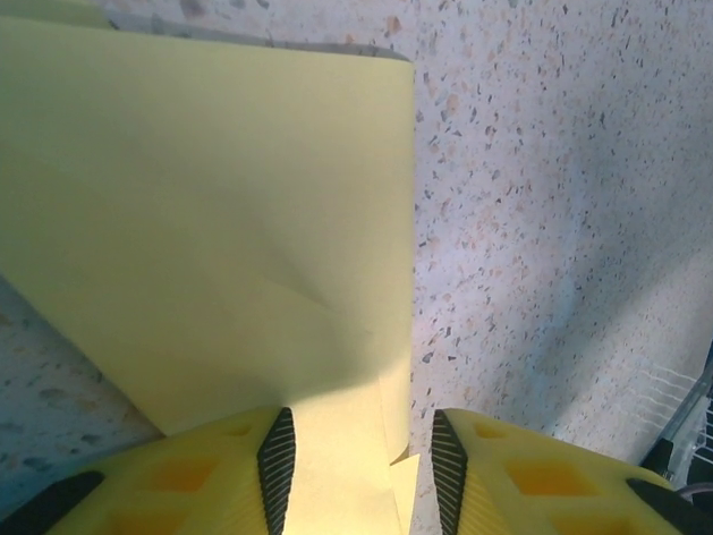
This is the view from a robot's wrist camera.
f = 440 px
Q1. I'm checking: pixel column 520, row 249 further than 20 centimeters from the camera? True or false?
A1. False

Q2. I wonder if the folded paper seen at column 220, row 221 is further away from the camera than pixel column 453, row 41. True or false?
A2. False

